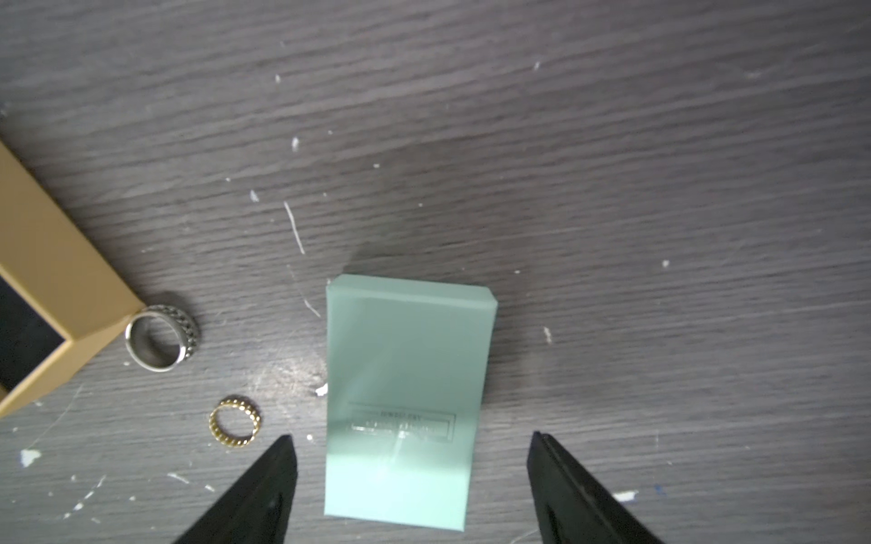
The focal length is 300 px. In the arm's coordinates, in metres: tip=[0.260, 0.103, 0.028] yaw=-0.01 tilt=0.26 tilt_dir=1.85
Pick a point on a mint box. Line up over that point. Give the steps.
Mint box: pixel (405, 366)
Where the gripper would land: (424, 442)
Offset right in the picture ~ -0.006 m
Offset up in the picture ~ 0.024 m
Picture right, in the arm's axes = (cos(yaw), sin(yaw)) = (cos(-0.01), sin(-0.01)) = (1.000, -0.010)
Picture up, in the arm's axes = (-sin(yaw), cos(yaw)) = (0.010, 1.000)
Move = offset right * picture right + offset up * picture up = -0.006 * (1.000, -0.010) + 0.024 * (0.010, 1.000) = (-0.006, 0.024) m
Target = tip + move = (0.260, 0.103) + (-0.006, 0.024) = (0.254, 0.127) m
Distance to move = sqrt((-0.006)**2 + 0.024**2) = 0.025 m
Lined up to begin with (within 0.02 m)? 0.025 >= 0.02, so no
